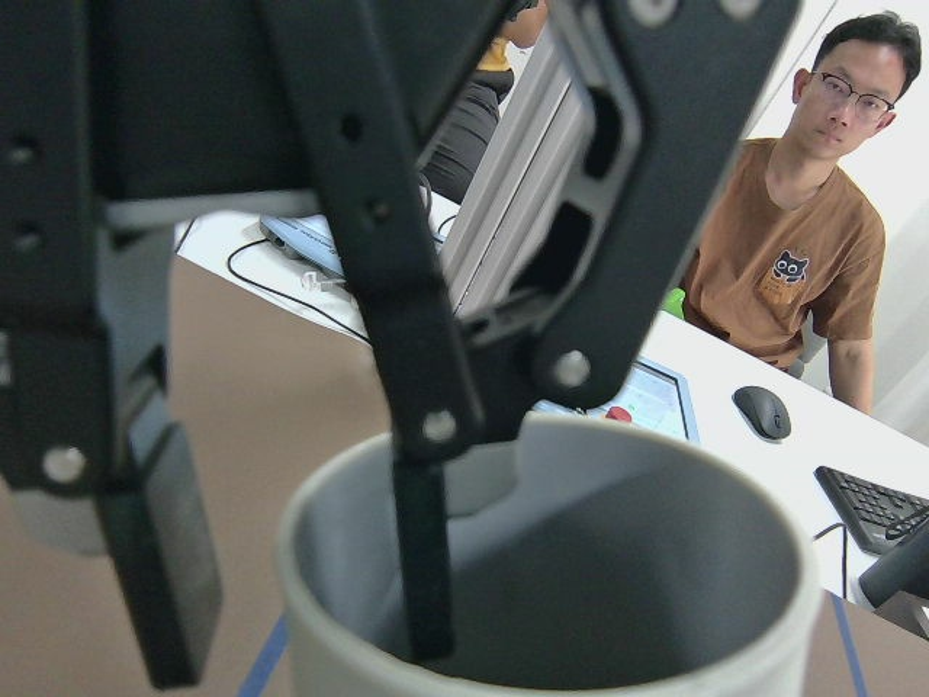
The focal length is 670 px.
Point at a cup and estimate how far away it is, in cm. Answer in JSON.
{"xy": [624, 567], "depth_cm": 14.1}
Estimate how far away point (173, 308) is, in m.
0.522
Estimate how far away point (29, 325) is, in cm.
8.1
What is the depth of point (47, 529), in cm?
9.3
